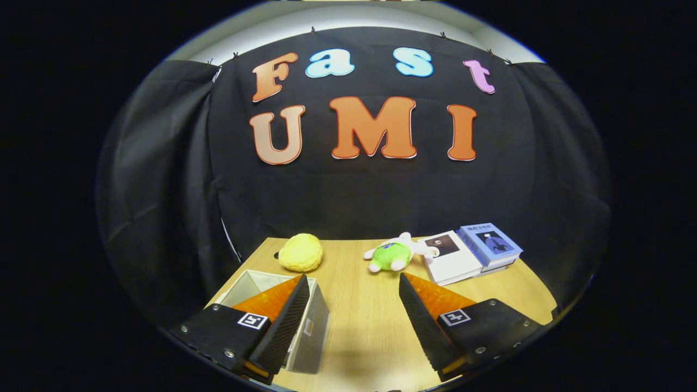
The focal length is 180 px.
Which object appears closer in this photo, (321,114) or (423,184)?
(321,114)

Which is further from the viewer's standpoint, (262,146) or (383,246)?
(262,146)

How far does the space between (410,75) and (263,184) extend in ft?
3.097

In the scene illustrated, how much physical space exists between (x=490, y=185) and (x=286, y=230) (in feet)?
3.686

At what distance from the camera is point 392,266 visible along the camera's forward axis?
0.489m

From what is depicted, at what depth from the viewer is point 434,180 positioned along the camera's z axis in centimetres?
74.2

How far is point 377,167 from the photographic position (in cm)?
74.9

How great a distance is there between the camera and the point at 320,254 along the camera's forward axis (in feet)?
1.973

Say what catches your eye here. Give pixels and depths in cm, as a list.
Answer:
- round yellow plush toy [300,252]: 55.7 cm
- green-and-white plush animal toy [393,255]: 51.0 cm
- light wooden tabletop [362,322]: 35.8 cm
- white-covered book [454,261]: 48.7 cm

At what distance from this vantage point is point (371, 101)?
637 millimetres

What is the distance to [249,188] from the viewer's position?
86.9 cm

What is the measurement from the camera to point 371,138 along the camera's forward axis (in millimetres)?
700

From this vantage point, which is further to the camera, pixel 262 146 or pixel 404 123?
pixel 262 146

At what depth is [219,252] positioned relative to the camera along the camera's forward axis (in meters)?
0.848

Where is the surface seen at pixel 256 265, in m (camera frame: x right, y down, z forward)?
(-0.399, 0.297, 0.618)

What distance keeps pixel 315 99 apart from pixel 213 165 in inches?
28.20

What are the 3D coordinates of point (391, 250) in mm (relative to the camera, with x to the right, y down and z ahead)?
(117, 166, 519)

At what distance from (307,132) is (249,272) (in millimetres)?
667
